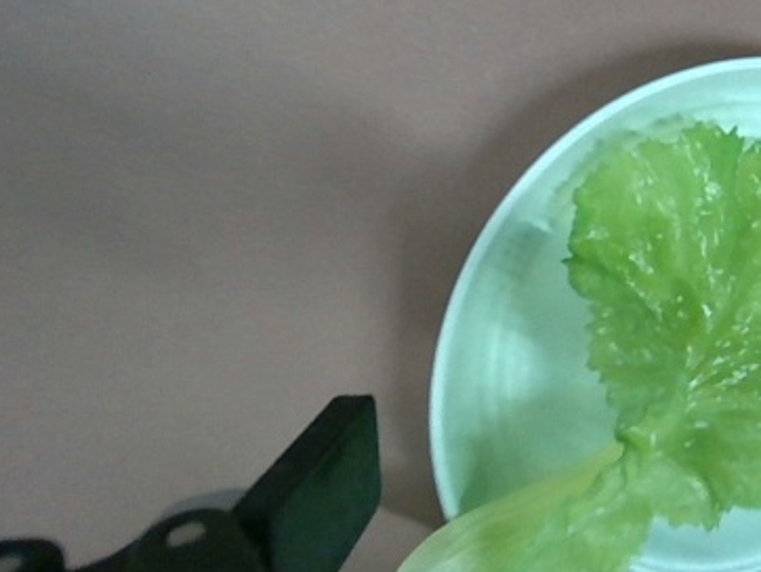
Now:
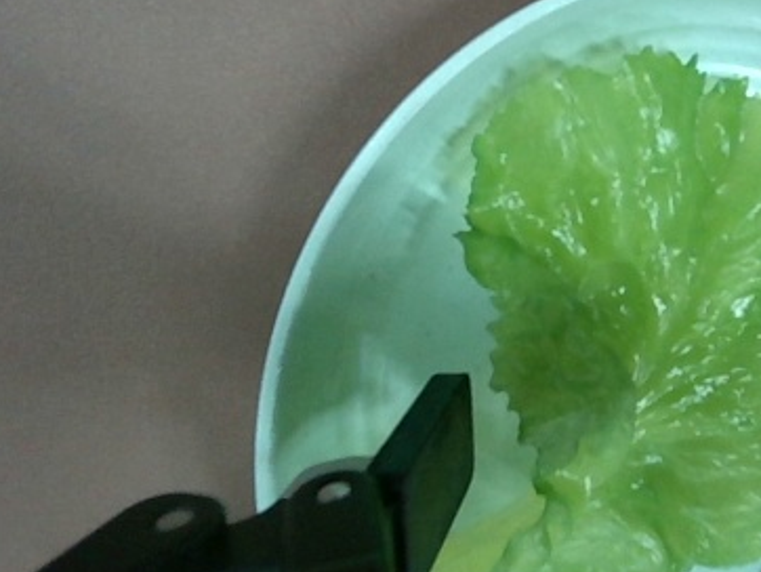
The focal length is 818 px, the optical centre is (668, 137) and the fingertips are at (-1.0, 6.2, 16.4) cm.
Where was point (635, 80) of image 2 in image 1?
[690, 148]
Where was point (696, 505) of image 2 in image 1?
[733, 460]
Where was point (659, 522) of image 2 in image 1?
[705, 471]
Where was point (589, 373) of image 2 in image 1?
[655, 359]
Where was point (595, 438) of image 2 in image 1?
[658, 406]
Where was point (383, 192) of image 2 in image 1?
[511, 230]
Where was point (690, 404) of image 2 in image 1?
[729, 385]
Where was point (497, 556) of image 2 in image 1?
[589, 483]
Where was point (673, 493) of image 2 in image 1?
[716, 449]
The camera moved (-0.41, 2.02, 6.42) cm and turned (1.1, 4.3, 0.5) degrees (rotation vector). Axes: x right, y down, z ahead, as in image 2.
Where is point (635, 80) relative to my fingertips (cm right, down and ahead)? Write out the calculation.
Same point in image 1: (690, 148)
Lens distortion: small
Without the rotation = (690, 148) rotated by (-1.1, -4.3, -0.5) degrees = (629, 164)
Parallax in y = 164 - 80 = 84 px
Pixels from centre = 164 - 137 = 27 px
Depth = (focal length * move down - pixels from centre * move ahead) / parallax = (818 * 2.02 - 27 * 6.42) / 84 = (1652.36 - 173.34) / 84 = 1479.02 / 84 = 17.6 cm
Right of the camera = (x - centre x) * depth / focal length = (635 - 668) * 17.6 / 818 = -0.7 cm
Down from the camera = (y - centre y) * depth / focal length = (80 - 137) * 17.6 / 818 = -1.2 cm
From the fingertips = (right, down, depth) - fingertips = (-0.7, -1.2, 17.6) - (-1.0, 6.2, 16.4) = (0.3, -7.4, 1.2) cm
Between the fingers? no
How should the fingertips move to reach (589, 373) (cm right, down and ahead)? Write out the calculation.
Same point in image 1: (655, 359)
Lens distortion: small
Without the rotation = (655, 359) rotated by (-1.1, -4.3, -0.5) degrees = (595, 377)
Parallax in x = 595 - 589 = 6 px, too small to triangulate
Depth ~ 15.9 cm
Right of the camera = (x - centre x) * depth / focal length = (589 - 668) * 15.9 / 818 = -1.5 cm
Down from the camera = (y - centre y) * depth / focal length = (373 - 137) * 15.9 / 818 = 4.6 cm
From the fingertips = (right, down, depth) - fingertips = (-1.5, 4.6, 15.9) - (-1.0, 6.2, 16.4) = (-0.5, -1.6, -0.5) cm
Between the fingers? maybe
